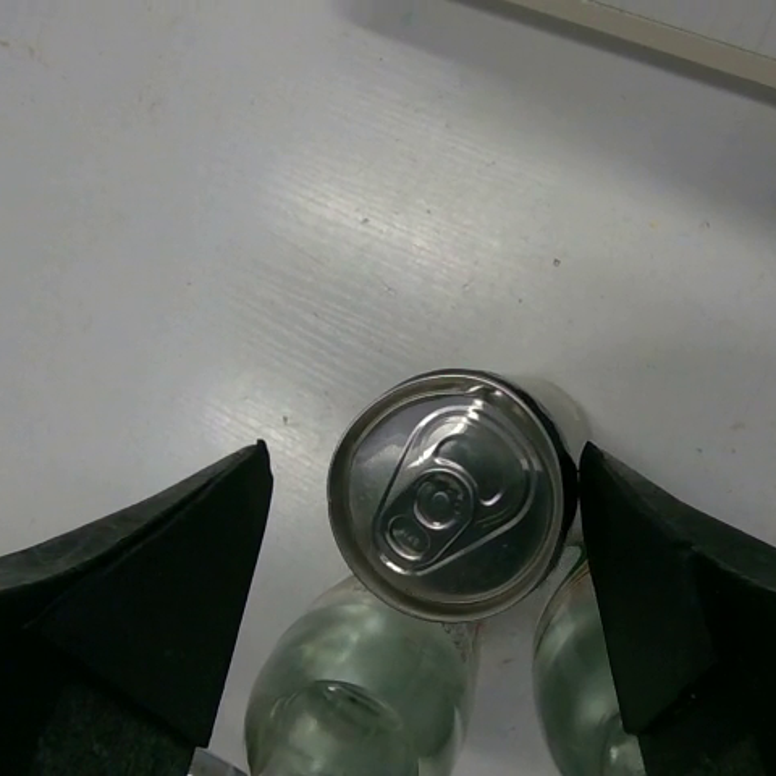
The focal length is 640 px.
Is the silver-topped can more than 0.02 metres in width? yes
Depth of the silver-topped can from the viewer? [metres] Roughly 0.138 metres from the viewpoint.
